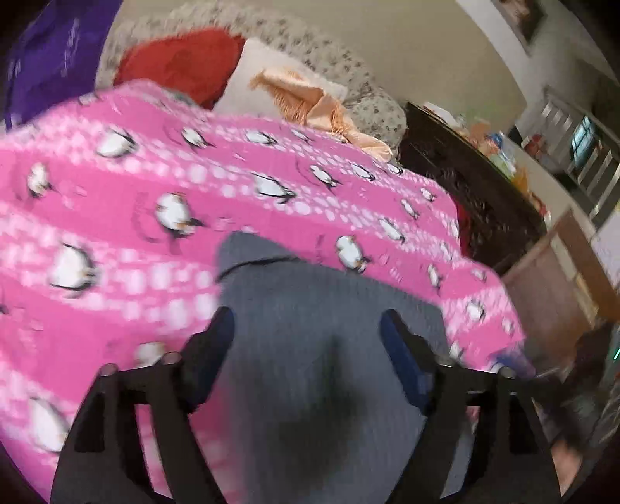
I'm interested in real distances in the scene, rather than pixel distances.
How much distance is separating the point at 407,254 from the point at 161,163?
1.111 ft

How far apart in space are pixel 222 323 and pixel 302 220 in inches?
6.75

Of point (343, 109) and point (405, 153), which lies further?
point (405, 153)

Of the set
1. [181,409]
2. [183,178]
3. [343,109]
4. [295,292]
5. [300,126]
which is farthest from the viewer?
[343,109]

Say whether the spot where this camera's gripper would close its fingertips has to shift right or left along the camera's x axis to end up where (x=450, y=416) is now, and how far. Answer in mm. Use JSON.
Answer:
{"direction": "right", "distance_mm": 43}

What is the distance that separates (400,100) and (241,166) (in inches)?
48.76

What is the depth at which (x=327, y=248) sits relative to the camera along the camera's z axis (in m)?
0.259

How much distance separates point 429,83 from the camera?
3.166 feet

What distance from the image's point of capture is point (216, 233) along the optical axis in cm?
21.4

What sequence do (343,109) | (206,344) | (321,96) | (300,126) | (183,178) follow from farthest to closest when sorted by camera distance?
(343,109), (321,96), (300,126), (183,178), (206,344)

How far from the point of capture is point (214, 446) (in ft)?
0.365

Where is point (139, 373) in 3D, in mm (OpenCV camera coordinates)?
(-62, 44, 64)

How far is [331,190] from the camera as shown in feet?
1.068

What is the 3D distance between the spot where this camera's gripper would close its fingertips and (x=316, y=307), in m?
0.035

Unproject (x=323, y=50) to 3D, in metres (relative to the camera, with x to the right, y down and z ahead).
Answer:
(0.064, -0.750, 0.640)

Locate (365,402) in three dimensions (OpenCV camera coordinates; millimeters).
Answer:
(40, 100, 135)

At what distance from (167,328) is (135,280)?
5.0 centimetres

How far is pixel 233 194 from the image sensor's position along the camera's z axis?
0.228 meters

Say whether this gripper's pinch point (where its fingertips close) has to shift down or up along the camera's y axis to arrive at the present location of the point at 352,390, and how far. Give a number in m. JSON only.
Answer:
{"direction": "down", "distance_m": 0.056}

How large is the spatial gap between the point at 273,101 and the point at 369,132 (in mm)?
462

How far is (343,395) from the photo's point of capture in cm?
13.5

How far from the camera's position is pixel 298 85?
1.718 ft

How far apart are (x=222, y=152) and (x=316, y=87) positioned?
414 millimetres

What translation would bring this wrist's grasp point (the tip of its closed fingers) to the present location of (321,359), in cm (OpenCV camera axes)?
(1.0, 3.4, 1.5)

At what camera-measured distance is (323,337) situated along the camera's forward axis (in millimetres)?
154

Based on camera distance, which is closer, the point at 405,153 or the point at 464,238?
the point at 464,238

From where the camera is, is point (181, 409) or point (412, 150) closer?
point (181, 409)
